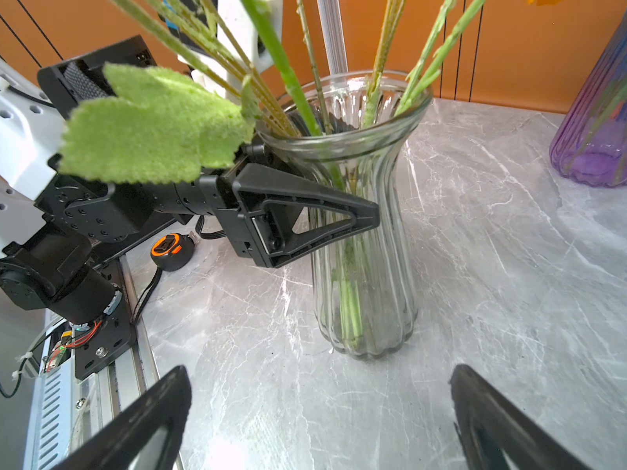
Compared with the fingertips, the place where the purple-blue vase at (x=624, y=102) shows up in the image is higher.
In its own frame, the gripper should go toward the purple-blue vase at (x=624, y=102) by 34.0 cm right and 7.1 cm up.
